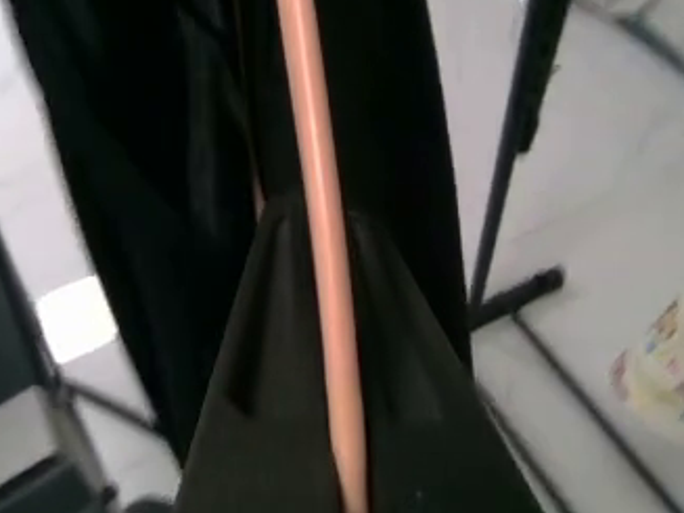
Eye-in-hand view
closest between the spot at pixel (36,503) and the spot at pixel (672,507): the spot at pixel (36,503)
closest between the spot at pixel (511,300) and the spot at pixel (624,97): the spot at pixel (511,300)
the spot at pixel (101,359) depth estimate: 124 cm
